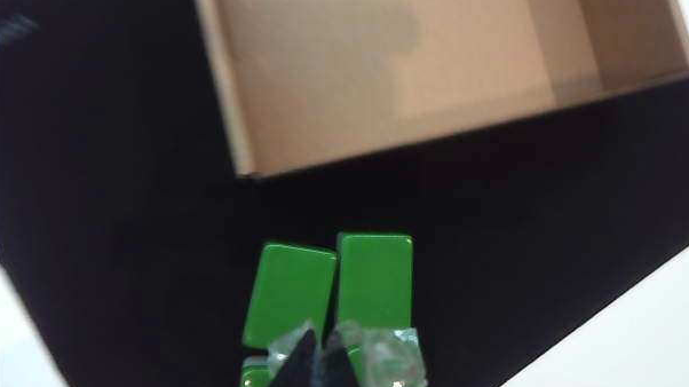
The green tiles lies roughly 0.137 m from the fingertips.
